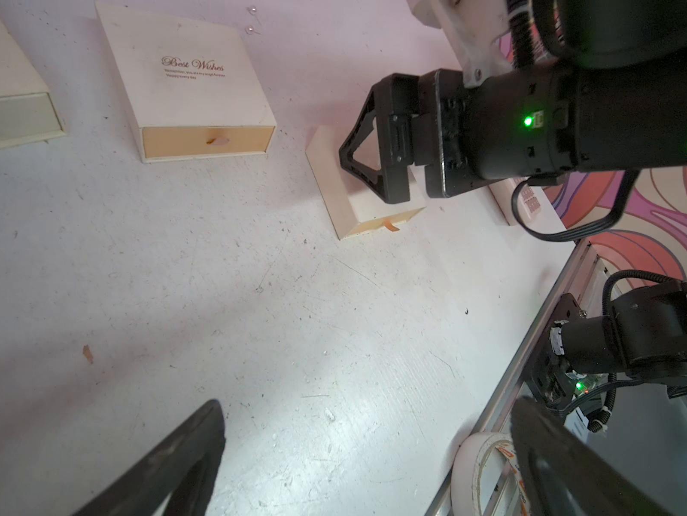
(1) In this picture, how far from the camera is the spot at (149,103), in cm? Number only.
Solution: 19.0
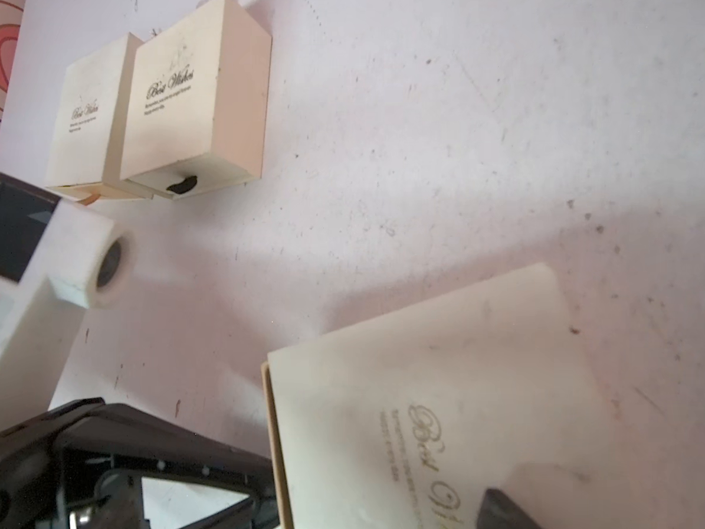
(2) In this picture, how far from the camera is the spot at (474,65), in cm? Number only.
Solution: 16.4
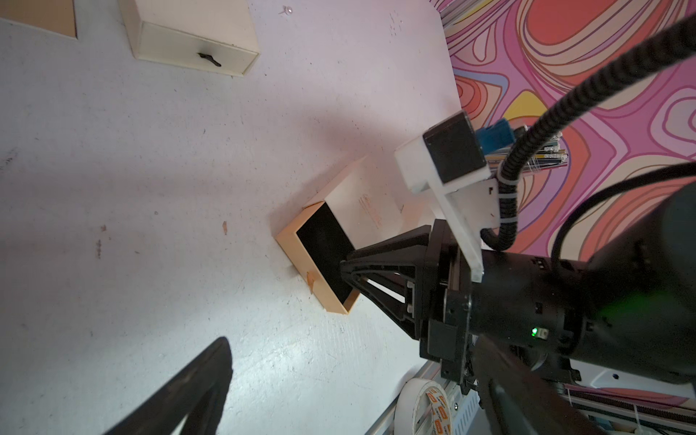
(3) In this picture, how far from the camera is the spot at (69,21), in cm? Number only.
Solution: 14.3
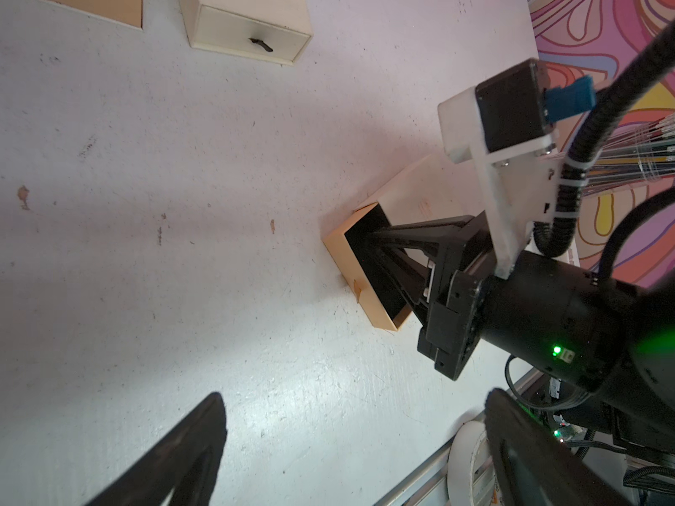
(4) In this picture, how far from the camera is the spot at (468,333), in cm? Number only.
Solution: 15.0
